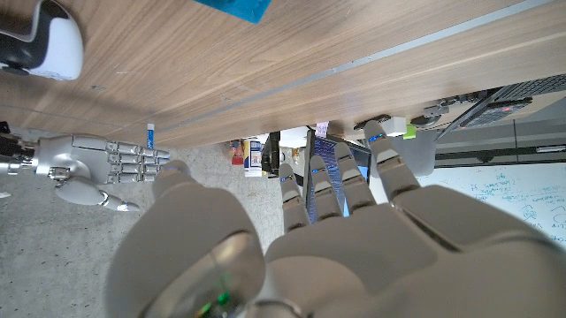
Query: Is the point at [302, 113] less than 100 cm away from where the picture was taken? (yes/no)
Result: yes
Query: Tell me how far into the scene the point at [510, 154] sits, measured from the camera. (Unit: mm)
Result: 1391 mm
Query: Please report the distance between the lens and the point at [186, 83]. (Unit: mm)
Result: 362 mm
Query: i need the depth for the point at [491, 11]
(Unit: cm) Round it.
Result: 23 cm
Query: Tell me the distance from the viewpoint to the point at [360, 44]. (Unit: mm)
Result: 273 mm
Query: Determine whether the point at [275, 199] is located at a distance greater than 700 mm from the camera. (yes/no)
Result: yes
